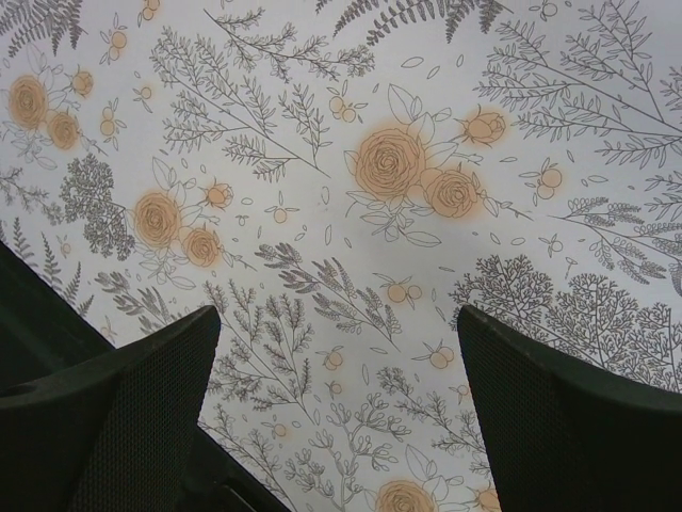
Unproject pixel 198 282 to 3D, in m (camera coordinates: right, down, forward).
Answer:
(-0.101, 0.015, 0.296)

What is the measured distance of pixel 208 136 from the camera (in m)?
0.280

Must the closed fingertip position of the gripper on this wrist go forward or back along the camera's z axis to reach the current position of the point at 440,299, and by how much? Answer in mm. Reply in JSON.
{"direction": "forward", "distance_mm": 98}

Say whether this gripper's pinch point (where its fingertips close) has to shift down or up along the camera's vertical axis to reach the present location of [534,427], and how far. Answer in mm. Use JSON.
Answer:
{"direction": "down", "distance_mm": 17}

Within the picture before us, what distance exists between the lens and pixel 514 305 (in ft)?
0.774

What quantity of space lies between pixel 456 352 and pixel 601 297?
8.3 cm

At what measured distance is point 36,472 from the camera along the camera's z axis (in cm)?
6.2

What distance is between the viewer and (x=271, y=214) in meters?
0.273

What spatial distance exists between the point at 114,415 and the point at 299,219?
0.639 feet

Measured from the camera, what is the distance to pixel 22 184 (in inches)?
13.14

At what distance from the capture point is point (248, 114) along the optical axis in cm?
26.9

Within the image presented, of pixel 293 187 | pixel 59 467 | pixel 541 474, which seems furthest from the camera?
pixel 293 187

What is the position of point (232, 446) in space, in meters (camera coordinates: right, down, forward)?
(-0.079, 0.136, 0.304)

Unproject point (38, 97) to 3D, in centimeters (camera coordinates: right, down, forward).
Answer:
(-23.3, -12.5, 31.8)

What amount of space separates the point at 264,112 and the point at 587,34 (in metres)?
0.183

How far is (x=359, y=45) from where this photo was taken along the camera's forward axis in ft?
0.799

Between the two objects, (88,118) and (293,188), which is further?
(88,118)

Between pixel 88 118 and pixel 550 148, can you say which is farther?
pixel 88 118

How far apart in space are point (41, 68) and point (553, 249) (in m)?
0.381

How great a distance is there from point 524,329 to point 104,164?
30.8cm

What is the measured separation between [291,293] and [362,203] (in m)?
0.076

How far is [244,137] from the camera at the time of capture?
272 millimetres

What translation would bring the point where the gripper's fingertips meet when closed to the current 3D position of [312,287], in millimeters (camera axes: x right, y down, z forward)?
(-17, -2, 121)

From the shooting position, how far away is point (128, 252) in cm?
31.1

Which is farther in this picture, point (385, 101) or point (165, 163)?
point (165, 163)

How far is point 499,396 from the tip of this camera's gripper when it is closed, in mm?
60

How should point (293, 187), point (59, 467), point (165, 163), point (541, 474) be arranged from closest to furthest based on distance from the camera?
point (59, 467), point (541, 474), point (293, 187), point (165, 163)
